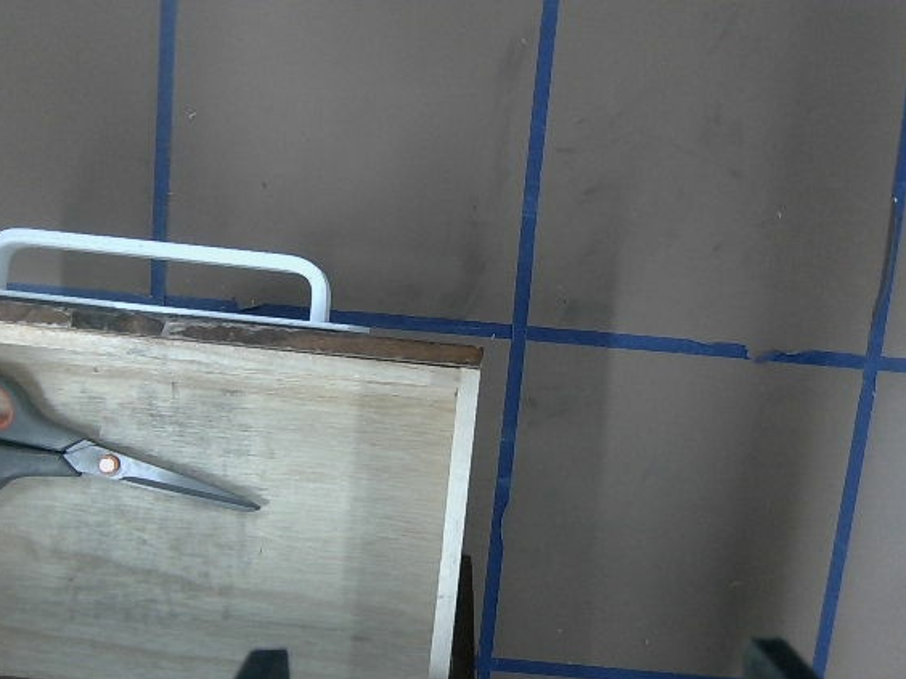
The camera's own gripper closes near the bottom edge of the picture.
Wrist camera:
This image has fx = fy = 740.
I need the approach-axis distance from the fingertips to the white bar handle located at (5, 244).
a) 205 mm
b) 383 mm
a
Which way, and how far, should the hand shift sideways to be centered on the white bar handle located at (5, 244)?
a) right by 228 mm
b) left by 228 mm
b
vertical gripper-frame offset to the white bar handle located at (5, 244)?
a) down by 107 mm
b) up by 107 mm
b
